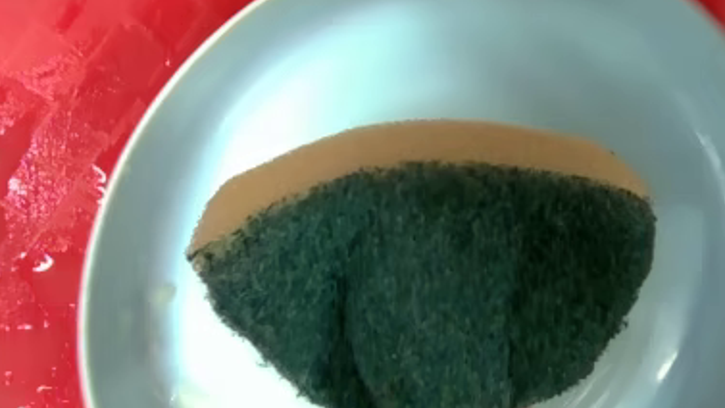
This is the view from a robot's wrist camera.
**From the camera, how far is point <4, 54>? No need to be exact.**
around 15 cm

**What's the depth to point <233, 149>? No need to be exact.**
around 15 cm

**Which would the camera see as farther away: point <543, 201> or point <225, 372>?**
point <225, 372>

